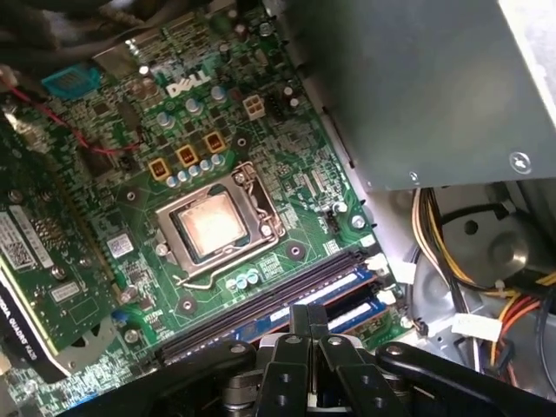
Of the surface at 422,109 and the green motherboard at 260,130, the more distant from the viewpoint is the green motherboard at 260,130.
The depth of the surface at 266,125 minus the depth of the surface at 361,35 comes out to 76 millimeters.
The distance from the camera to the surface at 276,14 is 212 millimeters.
